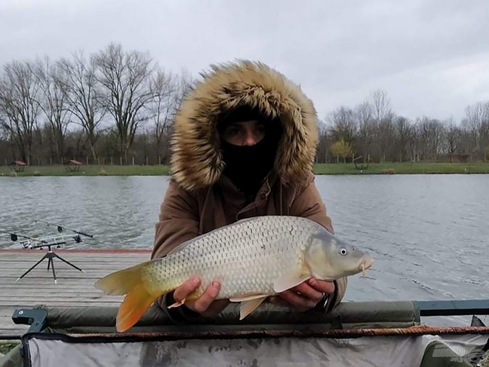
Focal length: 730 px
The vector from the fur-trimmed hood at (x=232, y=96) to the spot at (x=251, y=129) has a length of 0.4ft.
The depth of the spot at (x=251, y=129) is 6.1ft.
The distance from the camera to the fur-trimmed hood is 5.9ft.
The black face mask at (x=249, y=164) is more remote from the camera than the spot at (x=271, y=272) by 1.2ft.
